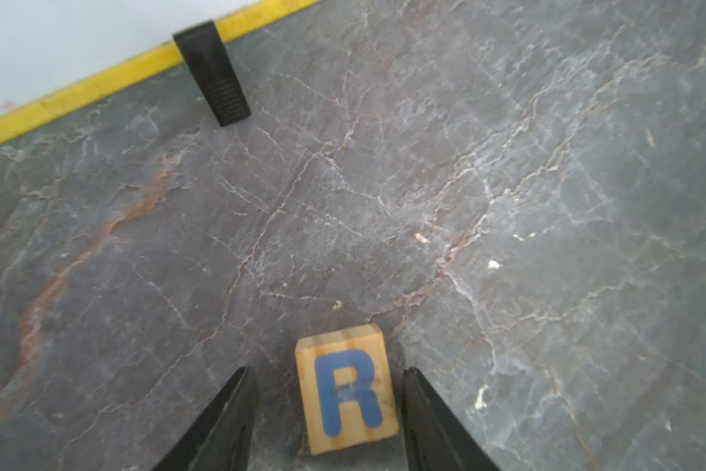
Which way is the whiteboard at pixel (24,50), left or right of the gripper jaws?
left

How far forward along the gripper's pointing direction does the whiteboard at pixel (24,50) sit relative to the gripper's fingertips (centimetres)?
approximately 2.2 cm

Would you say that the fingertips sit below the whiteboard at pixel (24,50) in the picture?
yes

